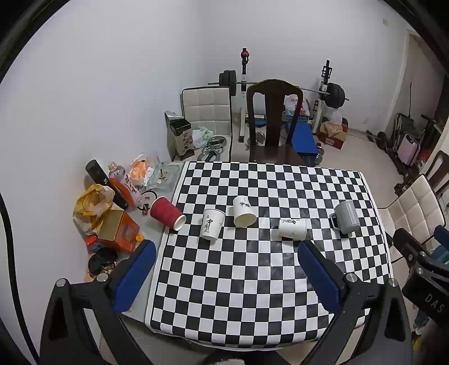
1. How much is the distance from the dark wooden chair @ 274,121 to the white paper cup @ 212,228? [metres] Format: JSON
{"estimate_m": 0.99}
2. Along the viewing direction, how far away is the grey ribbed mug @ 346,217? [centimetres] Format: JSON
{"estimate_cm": 48}
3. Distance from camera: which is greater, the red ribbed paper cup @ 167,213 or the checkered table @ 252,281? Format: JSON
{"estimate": "red ribbed paper cup"}
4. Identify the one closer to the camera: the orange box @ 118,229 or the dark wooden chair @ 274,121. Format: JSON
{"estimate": "orange box"}
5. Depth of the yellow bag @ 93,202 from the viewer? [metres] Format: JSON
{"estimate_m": 0.45}
